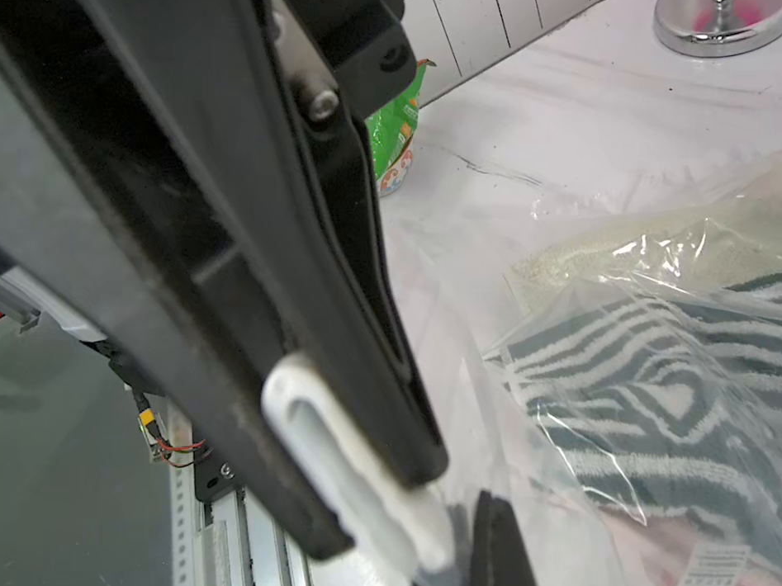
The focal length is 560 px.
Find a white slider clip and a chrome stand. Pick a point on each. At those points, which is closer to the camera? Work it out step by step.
White slider clip: at (395, 522), depth ≈ 7.3 cm
Chrome stand: at (732, 2), depth ≈ 63.8 cm
Comparison: 7.3 < 63.8
Closer to the camera: white slider clip
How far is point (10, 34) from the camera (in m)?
0.071
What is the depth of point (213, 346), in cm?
7.2
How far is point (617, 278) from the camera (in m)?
0.483
